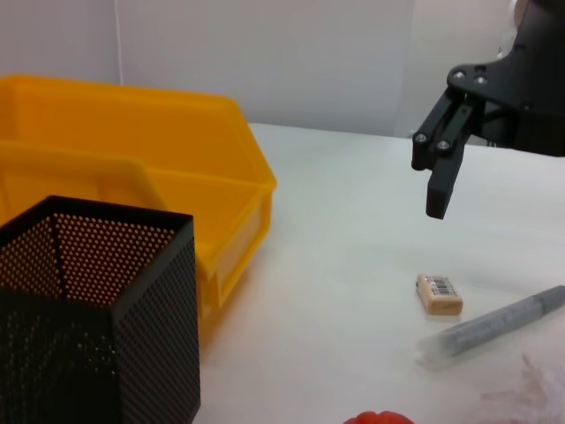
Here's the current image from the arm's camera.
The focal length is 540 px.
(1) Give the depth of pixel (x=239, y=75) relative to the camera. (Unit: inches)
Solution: Around 29.9 in.
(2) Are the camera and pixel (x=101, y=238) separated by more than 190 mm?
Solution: Yes.
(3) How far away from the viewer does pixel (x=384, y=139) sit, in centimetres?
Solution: Its depth is about 69.3 cm.
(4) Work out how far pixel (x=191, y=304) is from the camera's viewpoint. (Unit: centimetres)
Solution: Roughly 24.3 cm.
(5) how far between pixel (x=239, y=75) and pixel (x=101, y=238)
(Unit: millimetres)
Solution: About 551 mm, straight-line.
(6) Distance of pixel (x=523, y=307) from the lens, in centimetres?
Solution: Approximately 34.7 cm.
